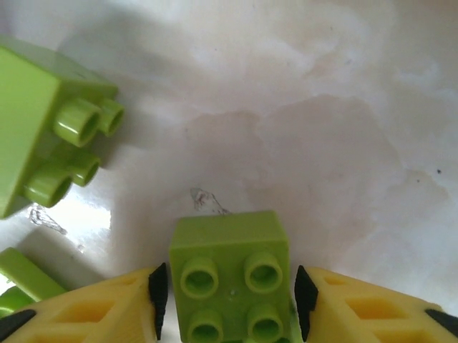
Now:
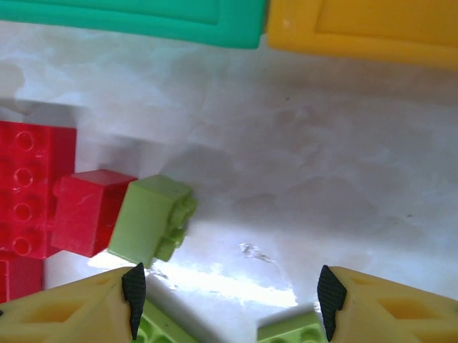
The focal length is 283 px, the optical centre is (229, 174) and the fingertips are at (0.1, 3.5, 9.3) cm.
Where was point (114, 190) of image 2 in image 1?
out of view
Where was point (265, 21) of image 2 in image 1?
out of view
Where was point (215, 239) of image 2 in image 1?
[149, 176]
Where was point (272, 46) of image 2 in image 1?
out of view
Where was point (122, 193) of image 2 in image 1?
out of view
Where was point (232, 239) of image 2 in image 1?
[178, 178]
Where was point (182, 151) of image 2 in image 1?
[103, 17]
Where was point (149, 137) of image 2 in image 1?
out of view
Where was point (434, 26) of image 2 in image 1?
out of view
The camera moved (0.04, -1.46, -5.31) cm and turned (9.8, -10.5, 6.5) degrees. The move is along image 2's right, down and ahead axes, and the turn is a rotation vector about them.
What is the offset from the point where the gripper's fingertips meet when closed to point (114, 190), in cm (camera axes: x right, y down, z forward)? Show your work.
In image 1: out of view, so can't triangulate
Depth by eye ≈ 12.3 cm
Right of the camera = (x - centre x) * depth / focal length = (114 - 229) * 12.3 / 283 = -5.0 cm
Down from the camera = (y - centre y) * depth / focal length = (190 - 174) * 12.3 / 283 = 0.7 cm
From the fingertips = (right, down, depth) - fingertips = (-5.0, 0.7, 12.3) - (0.1, 3.5, 9.3) = (-5.1, -2.8, 3.0) cm
Is that point where the fingertips would close? no
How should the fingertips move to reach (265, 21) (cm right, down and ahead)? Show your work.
In image 1: out of view, so can't triangulate
Depth by eye ≈ 9.3 cm
Right of the camera = (x - centre x) * depth / focal length = (265 - 229) * 9.3 / 283 = 1.2 cm
Down from the camera = (y - centre y) * depth / focal length = (21 - 174) * 9.3 / 283 = -5.0 cm
From the fingertips = (right, down, depth) - fingertips = (1.2, -5.0, 9.3) - (0.1, 3.5, 9.3) = (1.1, -8.5, 0.0) cm
Is that point where the fingertips would close? no
